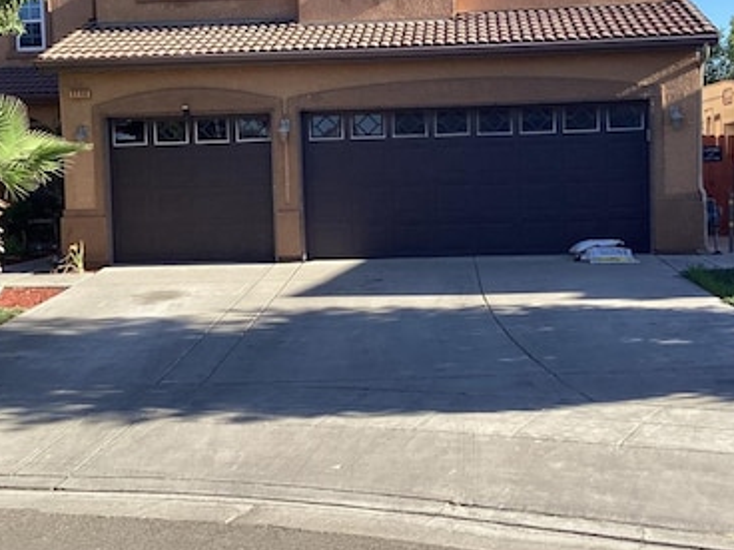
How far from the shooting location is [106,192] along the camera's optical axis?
1733 cm

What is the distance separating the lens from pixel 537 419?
7.66 metres

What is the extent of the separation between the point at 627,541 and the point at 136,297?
31.9 feet

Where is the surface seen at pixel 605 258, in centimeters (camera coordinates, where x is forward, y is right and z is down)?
(1570, 354, -26)

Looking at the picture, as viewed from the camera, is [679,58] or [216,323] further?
[679,58]

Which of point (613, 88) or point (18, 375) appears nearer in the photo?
point (18, 375)

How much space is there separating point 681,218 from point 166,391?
402 inches

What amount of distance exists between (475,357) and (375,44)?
7787 millimetres

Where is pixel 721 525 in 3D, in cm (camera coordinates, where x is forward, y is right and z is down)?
(562, 186, 132)

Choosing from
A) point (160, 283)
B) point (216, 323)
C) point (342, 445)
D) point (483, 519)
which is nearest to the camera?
point (483, 519)

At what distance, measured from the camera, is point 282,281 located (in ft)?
49.8

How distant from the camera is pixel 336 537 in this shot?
5.68 meters

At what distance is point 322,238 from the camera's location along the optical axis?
17.3 metres

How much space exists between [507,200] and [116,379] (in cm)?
882

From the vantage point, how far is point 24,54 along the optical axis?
2174 cm

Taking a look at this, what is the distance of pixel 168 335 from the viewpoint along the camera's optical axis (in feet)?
37.6

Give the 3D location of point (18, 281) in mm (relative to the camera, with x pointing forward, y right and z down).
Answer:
(15886, -5219, 100)

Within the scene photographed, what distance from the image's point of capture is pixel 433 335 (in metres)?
10.9

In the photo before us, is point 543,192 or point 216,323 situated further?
point 543,192

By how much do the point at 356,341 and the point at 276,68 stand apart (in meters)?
7.32

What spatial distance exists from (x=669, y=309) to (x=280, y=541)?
734 centimetres

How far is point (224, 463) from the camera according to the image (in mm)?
7057

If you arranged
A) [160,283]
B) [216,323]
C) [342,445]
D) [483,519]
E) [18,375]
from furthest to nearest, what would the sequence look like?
[160,283]
[216,323]
[18,375]
[342,445]
[483,519]
